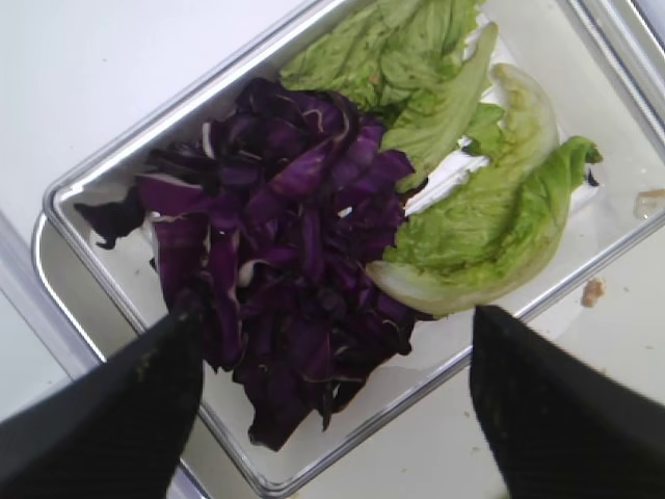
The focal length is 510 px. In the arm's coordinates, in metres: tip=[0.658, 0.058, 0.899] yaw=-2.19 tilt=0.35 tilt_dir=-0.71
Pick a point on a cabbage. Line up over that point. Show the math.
Cabbage: at (280, 250)
Where the gripper would land: (327, 291)
Offset right in the picture ≈ -0.018 m
Offset up in the picture ≈ 0.017 m
Picture right, in the arm's axes = (cos(yaw), sin(yaw)) = (cos(-2.19), sin(-2.19)) = (-0.580, -0.814)
Picture up, in the arm's axes = (-sin(yaw), cos(yaw)) = (0.814, -0.580)
Move = offset right · picture right + offset up · picture up = -0.018 · (-0.580, -0.814) + 0.017 · (0.814, -0.580) = (0.024, 0.005) m
Goal = tip + move = (0.658, 0.058) + (0.024, 0.005) = (0.682, 0.063) m
Distance to move = √(0.024² + 0.005²) = 0.025 m
Already lined up (within 0.02 m)? 0.025 ≥ 0.02, so no
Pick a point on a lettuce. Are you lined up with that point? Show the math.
Lettuce: at (468, 208)
Where the gripper would land: (327, 291)
Offset right in the picture ≈ 0.059 m
Offset up in the picture ≈ 0.032 m
Picture right, in the arm's axes = (cos(yaw), sin(yaw)) = (cos(-2.19), sin(-2.19)) = (-0.580, -0.814)
Picture up, in the arm's axes = (-sin(yaw), cos(yaw)) = (0.814, -0.580)
Move = offset right · picture right + offset up · picture up = 0.059 · (-0.580, -0.814) + 0.032 · (0.814, -0.580) = (-0.008, -0.067) m
Goal = tip + move = (0.658, 0.058) + (-0.008, -0.067) = (0.650, -0.009) m
Distance to move = √((-0.008)² + (-0.067)²) = 0.067 m
Lined up (within 0.02 m)? 0.067 ≥ 0.02, so no
